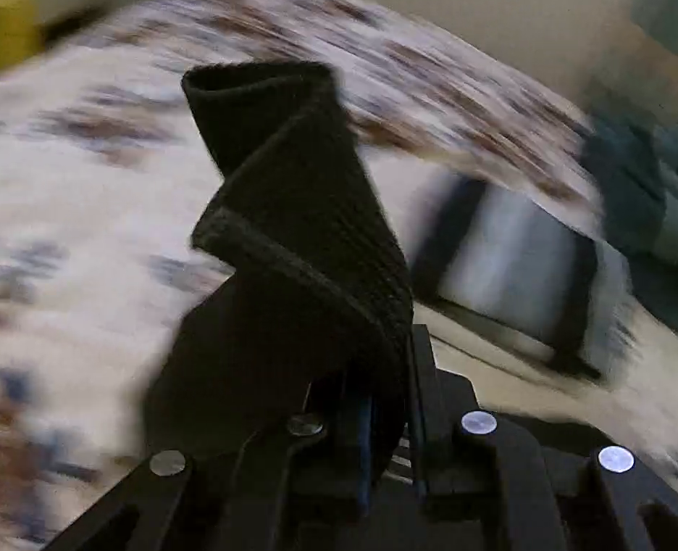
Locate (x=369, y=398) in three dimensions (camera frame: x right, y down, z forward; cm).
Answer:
(0.6, 2.7, 9.3)

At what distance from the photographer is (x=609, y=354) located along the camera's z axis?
39.7 centimetres

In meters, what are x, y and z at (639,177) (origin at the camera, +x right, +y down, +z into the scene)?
(0.511, -0.156, 0.619)

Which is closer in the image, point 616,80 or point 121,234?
point 121,234

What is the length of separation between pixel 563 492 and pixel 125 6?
6.424ft

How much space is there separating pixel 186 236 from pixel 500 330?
12.74 inches

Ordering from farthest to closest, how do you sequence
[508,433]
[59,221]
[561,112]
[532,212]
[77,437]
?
1. [561,112]
2. [532,212]
3. [59,221]
4. [77,437]
5. [508,433]

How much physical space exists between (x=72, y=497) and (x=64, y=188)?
311mm

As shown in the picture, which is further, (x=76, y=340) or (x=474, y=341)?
(x=474, y=341)

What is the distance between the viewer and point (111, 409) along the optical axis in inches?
12.18

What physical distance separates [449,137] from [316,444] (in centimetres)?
68.2

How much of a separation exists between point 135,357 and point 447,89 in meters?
0.726

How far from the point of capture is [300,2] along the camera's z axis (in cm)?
88.1

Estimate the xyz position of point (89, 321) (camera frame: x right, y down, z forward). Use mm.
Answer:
(-218, 45, 343)

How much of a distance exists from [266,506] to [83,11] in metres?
2.116

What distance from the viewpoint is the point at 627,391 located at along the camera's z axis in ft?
1.594

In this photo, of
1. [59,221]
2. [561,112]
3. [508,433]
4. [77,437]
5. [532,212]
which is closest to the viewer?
[508,433]

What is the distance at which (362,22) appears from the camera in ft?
2.922

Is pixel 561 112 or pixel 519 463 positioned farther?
pixel 561 112

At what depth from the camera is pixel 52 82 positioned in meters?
0.496

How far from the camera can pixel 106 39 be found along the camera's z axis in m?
0.589

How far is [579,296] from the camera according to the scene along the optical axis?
0.418 m

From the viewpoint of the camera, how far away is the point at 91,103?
0.496 meters
